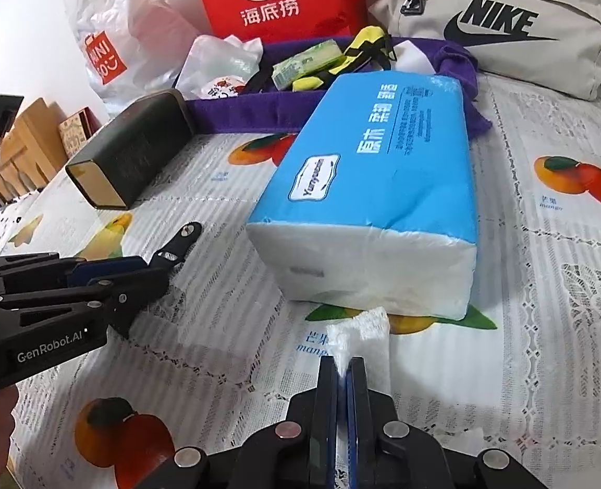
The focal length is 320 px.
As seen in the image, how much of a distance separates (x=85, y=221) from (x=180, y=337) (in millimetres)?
224

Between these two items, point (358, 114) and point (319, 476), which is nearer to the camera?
point (319, 476)

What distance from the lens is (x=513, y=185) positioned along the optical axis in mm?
177

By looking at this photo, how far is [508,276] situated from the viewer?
13.7 centimetres

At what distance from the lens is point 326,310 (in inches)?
5.93

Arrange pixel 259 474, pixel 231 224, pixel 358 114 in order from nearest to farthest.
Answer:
pixel 259 474, pixel 358 114, pixel 231 224

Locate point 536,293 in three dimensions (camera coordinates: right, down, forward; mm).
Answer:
(116, 21, 126)

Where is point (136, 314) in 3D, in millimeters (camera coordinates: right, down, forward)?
(-103, 40, 179)

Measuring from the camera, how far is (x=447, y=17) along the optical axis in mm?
294

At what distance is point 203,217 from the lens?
0.228m

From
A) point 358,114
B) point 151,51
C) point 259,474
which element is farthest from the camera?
point 151,51

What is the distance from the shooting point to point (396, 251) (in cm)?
10.8

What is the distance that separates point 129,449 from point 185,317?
0.265 feet

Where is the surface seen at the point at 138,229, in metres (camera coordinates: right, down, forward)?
(-0.134, -0.015, 0.242)

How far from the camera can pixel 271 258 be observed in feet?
0.446

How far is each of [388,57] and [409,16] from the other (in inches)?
6.65

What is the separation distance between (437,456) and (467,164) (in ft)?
0.355

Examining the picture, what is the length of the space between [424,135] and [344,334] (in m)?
0.094

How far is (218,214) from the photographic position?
0.225 meters

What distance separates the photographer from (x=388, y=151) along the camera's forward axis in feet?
0.412

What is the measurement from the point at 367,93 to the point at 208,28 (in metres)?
0.482

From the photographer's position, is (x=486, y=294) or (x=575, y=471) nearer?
(x=575, y=471)
